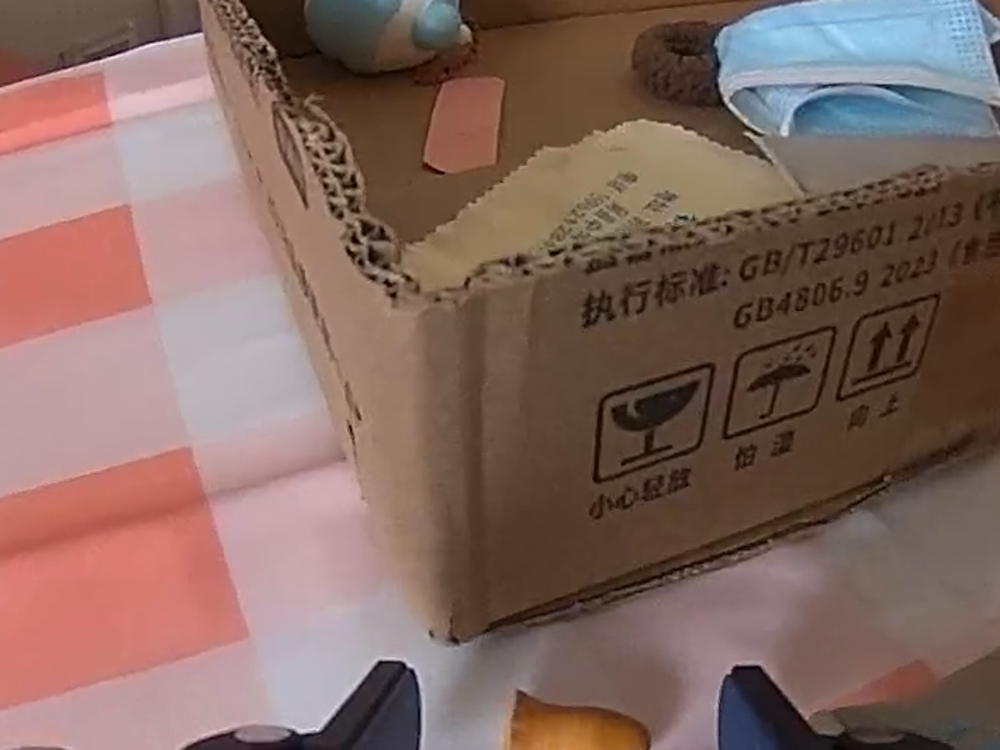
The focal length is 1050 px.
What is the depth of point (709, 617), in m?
0.194
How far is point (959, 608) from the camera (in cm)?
19.7
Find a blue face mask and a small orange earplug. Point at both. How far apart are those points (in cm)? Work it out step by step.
Blue face mask: pixel (857, 75), depth ≈ 27.1 cm
Small orange earplug: pixel (573, 735), depth ≈ 17.4 cm
Offset in the image plane ≈ 17.0 cm
Depth offset = 27.1 - 17.4 = 9.7 cm
Straight-line distance = √(offset in the image plane² + depth offset²) = √(17.0² + 9.7²) = 19.6 cm
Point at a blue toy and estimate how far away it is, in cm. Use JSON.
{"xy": [379, 4], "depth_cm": 29.9}
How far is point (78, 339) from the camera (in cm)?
24.5
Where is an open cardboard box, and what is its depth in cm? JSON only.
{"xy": [865, 322], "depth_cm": 17.2}
